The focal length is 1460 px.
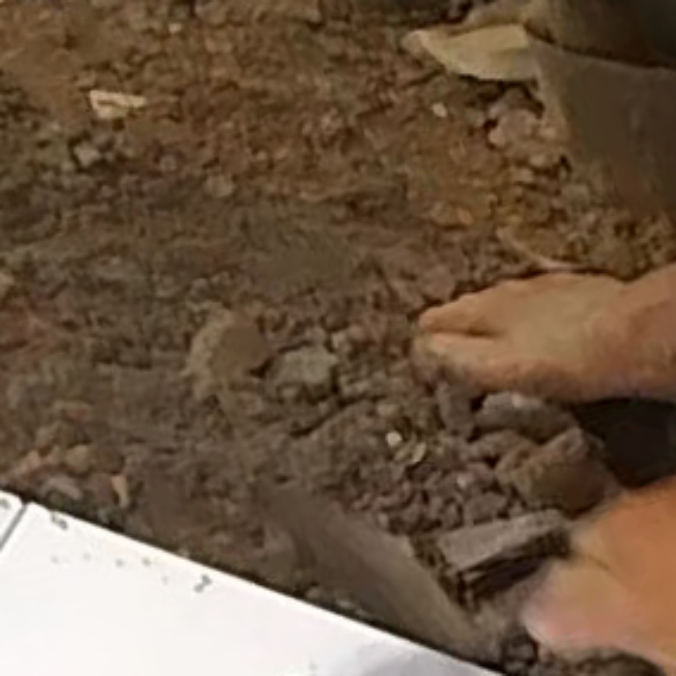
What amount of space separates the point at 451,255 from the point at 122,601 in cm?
30.3

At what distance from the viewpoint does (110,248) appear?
813 mm

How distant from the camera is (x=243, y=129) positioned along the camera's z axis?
0.873 meters

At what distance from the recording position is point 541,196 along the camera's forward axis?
2.860 ft

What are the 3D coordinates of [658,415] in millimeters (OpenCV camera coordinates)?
(164, 40, 754)

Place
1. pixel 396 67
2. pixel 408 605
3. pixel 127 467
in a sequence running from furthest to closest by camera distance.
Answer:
pixel 396 67 > pixel 127 467 > pixel 408 605

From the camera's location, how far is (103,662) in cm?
62.8

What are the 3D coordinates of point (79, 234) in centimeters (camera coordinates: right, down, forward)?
(-14.5, -5.8, 81.6)

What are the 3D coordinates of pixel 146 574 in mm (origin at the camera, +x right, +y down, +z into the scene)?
(-86, 106, 653)

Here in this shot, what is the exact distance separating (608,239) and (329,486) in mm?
247

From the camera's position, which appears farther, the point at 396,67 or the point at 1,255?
the point at 396,67

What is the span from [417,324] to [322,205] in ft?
0.318

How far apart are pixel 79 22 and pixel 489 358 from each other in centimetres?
36.5

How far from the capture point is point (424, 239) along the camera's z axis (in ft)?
2.775

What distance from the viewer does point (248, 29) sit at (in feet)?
3.048

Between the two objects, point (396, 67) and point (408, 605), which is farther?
point (396, 67)

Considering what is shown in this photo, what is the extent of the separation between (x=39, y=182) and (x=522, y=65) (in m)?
0.301

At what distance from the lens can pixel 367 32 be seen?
3.101ft

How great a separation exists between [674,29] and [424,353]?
261mm

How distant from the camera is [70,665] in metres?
0.626

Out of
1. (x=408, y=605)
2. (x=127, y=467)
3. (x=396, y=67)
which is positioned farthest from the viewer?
(x=396, y=67)

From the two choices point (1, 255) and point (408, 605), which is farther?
point (1, 255)

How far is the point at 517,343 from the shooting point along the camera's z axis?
75.6cm
